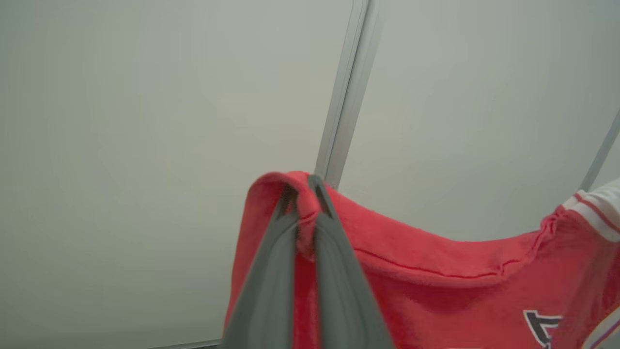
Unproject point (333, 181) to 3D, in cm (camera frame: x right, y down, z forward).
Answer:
(5.2, 2.9, 50.9)

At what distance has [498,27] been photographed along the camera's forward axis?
50.6 cm

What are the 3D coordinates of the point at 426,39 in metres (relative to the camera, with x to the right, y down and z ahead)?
(0.238, -0.260, 0.468)

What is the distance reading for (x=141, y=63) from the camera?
0.34 metres

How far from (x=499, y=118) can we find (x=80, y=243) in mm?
940

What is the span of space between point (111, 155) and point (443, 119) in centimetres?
65.6

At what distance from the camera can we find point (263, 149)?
17.23 inches

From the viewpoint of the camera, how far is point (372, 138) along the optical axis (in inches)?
19.83

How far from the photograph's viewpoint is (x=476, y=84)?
1.760 ft

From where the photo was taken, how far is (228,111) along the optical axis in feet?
1.32

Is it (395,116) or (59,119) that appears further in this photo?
(395,116)

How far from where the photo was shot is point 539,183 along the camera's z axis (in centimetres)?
72.0

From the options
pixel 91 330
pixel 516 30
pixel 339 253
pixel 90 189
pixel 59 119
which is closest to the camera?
pixel 339 253

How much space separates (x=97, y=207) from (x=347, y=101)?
478mm

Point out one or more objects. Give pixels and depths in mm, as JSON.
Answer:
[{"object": "pale wall", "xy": [145, 120], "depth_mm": 368}, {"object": "metal strip", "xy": [346, 96], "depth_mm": 459}]

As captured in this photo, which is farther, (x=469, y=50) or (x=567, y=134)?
(x=567, y=134)

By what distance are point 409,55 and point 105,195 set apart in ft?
2.00

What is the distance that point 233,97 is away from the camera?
396 mm
